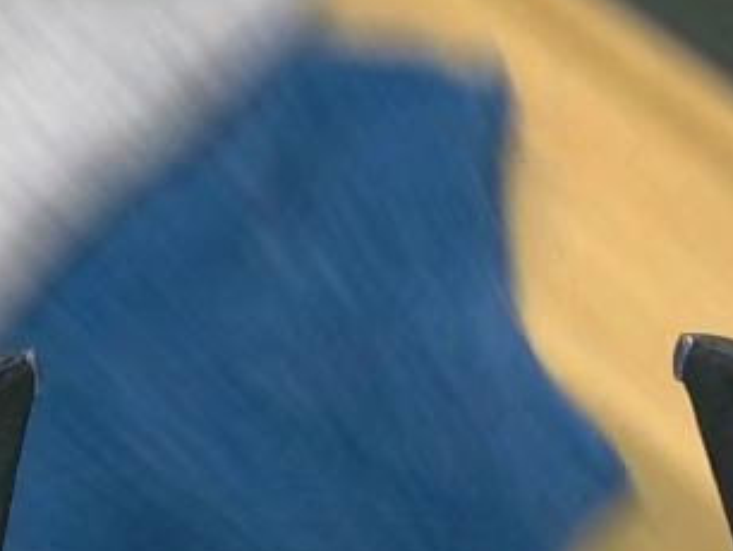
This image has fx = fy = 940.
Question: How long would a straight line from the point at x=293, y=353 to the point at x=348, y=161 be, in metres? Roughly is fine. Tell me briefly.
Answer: That's roughly 0.04 metres.

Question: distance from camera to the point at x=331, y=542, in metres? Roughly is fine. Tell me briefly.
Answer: I'd say 0.15 metres.

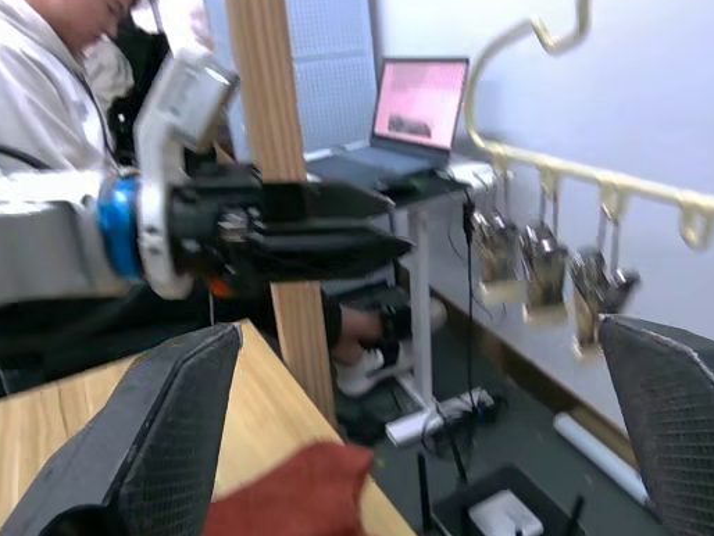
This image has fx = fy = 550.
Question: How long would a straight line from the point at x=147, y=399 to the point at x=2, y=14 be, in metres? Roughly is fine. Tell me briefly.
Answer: That's roughly 1.21 metres.

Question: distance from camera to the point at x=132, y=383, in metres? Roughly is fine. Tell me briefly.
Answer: I'd say 0.08 metres.

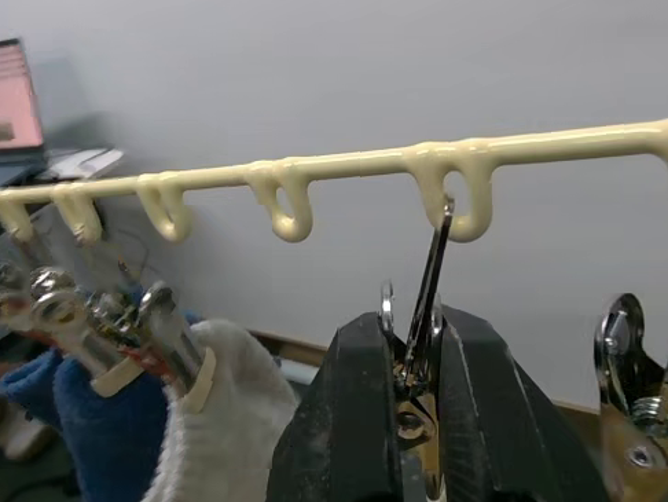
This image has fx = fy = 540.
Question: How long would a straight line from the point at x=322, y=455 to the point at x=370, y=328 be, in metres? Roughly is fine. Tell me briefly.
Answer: That's roughly 0.03 metres.

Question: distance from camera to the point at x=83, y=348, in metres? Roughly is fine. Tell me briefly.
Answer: I'd say 0.16 metres.

